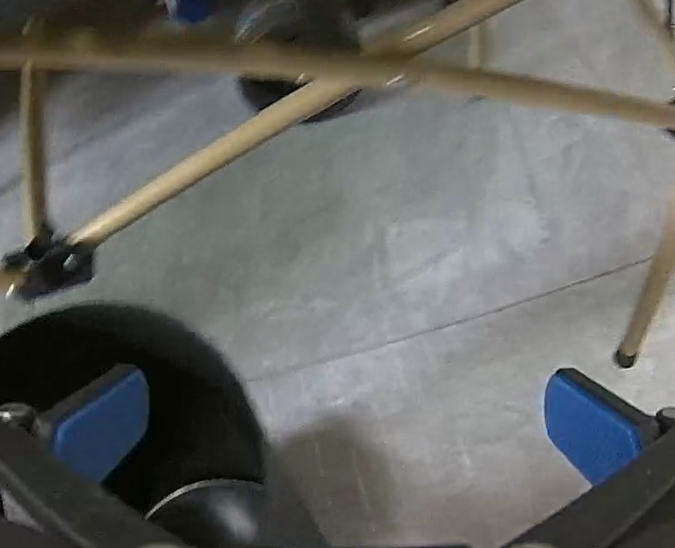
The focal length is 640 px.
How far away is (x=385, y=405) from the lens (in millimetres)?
594

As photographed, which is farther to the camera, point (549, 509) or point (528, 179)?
point (528, 179)

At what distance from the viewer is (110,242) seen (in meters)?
0.763

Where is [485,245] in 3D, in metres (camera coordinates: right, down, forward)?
(0.162, -0.030, 0.689)

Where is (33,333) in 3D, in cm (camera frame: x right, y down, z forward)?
(-18.4, 3.9, 35.6)

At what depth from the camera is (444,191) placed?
74.3 centimetres

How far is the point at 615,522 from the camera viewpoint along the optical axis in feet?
0.209

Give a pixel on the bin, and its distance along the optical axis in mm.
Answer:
(174,367), 383 mm

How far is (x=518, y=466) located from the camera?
1.767ft

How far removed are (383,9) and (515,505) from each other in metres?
0.803

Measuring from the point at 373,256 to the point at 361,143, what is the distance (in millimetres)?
183

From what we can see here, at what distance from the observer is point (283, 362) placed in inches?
25.08

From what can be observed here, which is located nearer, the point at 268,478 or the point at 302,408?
the point at 268,478

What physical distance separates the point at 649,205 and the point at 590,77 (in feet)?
0.828

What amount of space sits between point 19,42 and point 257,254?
513 millimetres

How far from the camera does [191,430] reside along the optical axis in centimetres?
47.8

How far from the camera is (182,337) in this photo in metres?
0.345

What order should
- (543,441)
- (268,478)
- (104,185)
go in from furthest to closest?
(104,185), (543,441), (268,478)
